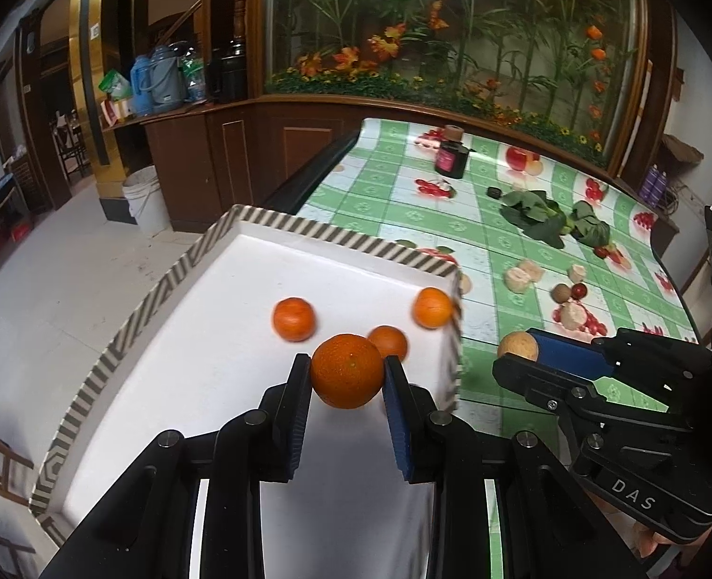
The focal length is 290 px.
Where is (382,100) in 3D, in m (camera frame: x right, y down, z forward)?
(0.117, -0.795, 1.035)

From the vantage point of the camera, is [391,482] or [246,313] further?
[246,313]

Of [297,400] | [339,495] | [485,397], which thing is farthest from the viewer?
[485,397]

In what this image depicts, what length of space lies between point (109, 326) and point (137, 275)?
343mm

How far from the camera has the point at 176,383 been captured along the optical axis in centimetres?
16.8

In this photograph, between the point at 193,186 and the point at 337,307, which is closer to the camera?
the point at 337,307

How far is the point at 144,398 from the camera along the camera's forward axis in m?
0.15

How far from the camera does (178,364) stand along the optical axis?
0.584 ft

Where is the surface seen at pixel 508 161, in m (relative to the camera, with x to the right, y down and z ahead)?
(0.320, -0.268, 0.506)

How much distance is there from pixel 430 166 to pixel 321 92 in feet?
2.94

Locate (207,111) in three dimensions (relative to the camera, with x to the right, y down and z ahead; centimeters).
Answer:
(-64.2, -78.7, 97.6)

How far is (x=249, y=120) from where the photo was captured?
3.701ft

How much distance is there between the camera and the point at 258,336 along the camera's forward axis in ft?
0.68

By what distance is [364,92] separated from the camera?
3.406ft

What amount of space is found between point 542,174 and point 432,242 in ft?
1.32

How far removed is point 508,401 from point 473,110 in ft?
4.15

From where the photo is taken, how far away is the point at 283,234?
0.884 feet

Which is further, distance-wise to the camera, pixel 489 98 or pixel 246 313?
pixel 489 98

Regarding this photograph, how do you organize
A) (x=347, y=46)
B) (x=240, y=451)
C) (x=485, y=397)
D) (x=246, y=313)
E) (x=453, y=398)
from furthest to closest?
1. (x=347, y=46)
2. (x=246, y=313)
3. (x=485, y=397)
4. (x=453, y=398)
5. (x=240, y=451)

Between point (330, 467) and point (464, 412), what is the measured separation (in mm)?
102

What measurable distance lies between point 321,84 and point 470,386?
1.30m

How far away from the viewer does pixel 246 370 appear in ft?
0.61

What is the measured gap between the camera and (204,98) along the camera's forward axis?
3.485 ft
